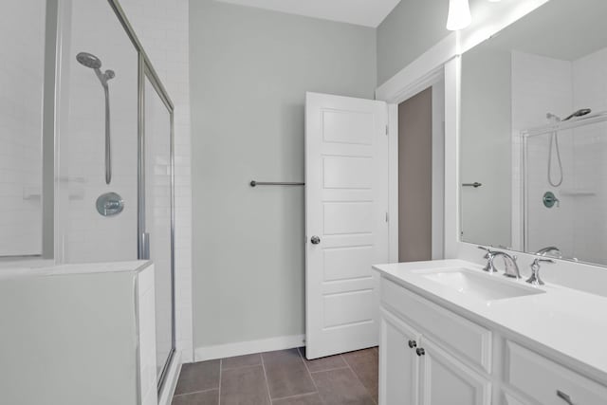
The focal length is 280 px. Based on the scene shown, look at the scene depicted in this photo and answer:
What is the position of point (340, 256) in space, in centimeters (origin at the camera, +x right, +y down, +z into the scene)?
(29, 43, 222)

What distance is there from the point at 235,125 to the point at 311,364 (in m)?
1.89

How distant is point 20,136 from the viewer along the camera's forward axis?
2.24ft

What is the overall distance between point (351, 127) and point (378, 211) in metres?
0.73

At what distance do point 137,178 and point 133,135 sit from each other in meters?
0.20

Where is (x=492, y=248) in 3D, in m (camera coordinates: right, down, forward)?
(0.94, 0.23, 1.40)

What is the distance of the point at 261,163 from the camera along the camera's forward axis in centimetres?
227

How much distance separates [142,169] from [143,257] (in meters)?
0.44

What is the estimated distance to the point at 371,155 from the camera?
230 cm

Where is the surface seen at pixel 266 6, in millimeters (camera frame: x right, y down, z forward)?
(-297, -1556, 2236)

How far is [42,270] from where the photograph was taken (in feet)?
2.35

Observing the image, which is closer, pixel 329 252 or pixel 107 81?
pixel 107 81

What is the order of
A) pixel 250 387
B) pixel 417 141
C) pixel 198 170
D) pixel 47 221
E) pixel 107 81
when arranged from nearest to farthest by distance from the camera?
pixel 47 221 → pixel 107 81 → pixel 250 387 → pixel 198 170 → pixel 417 141

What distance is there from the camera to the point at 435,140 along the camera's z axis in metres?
2.24

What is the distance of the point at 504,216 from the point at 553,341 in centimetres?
86

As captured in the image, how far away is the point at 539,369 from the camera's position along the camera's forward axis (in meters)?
0.67

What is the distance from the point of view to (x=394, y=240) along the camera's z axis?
2.41 m

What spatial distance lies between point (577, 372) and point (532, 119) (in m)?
1.04

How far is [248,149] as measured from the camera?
2.24m

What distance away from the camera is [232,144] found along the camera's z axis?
2.21m

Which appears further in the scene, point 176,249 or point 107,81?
point 176,249

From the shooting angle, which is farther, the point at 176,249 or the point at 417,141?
the point at 417,141

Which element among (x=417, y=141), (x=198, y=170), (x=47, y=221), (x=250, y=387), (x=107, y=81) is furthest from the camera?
(x=417, y=141)
